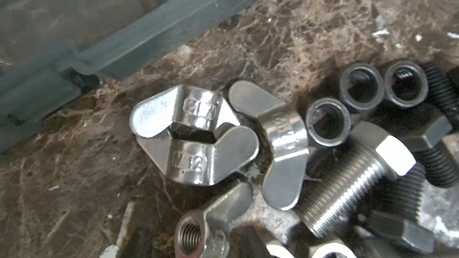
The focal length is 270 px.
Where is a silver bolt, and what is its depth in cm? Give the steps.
Location: (377, 158)
Edges: (297, 212), (395, 138)
Size in pixels = sqrt((395 - 297)^2 + (212 - 138)^2) = 123 px
Physical size: about 4.9 cm
Depth = focal length * physical size / size in pixels = 270 * 4.9 / 123 = 10.8 cm
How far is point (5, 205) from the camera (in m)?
0.123
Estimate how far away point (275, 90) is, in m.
0.133
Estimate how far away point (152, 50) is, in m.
0.112
